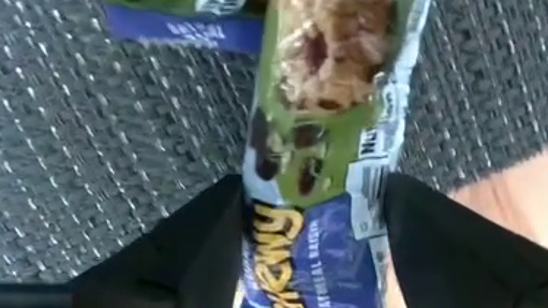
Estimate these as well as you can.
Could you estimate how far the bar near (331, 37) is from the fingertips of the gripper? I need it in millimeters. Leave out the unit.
39
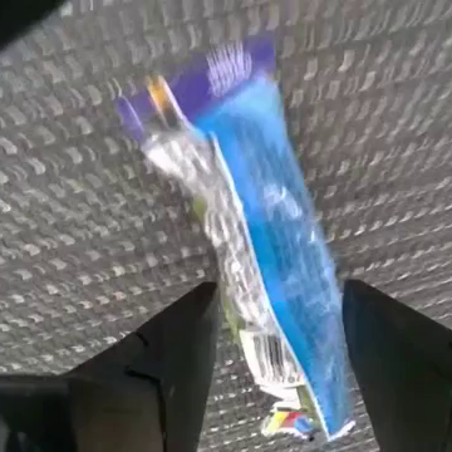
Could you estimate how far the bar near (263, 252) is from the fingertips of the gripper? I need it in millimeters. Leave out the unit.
15
